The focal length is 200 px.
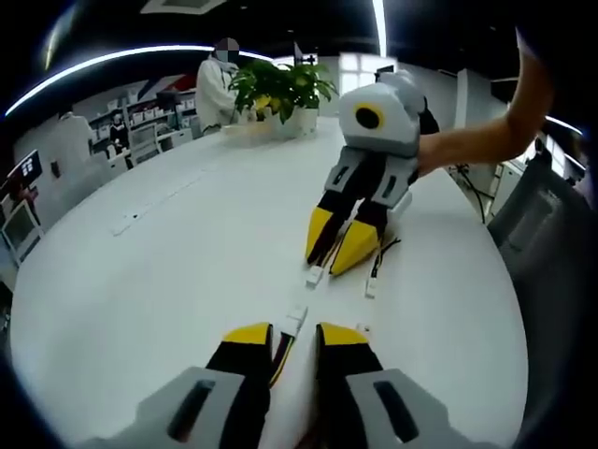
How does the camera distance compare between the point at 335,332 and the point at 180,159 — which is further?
the point at 180,159

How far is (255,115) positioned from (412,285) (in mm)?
705

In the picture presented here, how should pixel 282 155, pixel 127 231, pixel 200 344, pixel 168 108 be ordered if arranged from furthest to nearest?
pixel 168 108
pixel 282 155
pixel 127 231
pixel 200 344

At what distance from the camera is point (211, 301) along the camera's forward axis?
152 mm

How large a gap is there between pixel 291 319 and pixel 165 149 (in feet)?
10.74

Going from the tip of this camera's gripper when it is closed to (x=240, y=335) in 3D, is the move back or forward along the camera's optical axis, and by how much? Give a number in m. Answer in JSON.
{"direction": "back", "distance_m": 0.035}

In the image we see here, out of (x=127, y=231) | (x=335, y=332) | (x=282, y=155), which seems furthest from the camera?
(x=282, y=155)

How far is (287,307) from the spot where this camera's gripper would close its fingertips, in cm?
2.7

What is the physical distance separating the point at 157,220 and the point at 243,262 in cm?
19.5

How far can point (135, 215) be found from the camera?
0.28 meters

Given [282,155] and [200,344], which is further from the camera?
[282,155]

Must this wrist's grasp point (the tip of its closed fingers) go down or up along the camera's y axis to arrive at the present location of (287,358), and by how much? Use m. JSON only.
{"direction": "down", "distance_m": 0.036}

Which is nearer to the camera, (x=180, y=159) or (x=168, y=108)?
(x=180, y=159)

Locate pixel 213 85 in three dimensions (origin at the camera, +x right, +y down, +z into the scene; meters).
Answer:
(-0.583, -1.016, 1.004)

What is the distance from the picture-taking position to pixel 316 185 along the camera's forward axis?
329 millimetres

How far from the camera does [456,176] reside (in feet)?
8.66

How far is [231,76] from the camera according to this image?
3.664ft

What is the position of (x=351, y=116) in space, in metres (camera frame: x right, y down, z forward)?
(0.051, -0.108, 0.158)

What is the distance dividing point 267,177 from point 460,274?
1.148 feet

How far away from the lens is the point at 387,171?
0.17 m

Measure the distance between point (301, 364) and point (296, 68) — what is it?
731 millimetres

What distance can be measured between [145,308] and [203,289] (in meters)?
0.07

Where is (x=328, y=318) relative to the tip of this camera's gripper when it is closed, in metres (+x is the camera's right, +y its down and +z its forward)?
(0.026, 0.016, 0.016)

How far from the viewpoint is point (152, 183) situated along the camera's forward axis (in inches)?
16.30

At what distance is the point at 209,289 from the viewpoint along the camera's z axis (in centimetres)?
16.2

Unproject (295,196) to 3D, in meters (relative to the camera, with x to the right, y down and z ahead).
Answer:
(-0.002, -0.053, 0.297)

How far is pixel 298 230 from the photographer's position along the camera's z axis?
23.0 centimetres
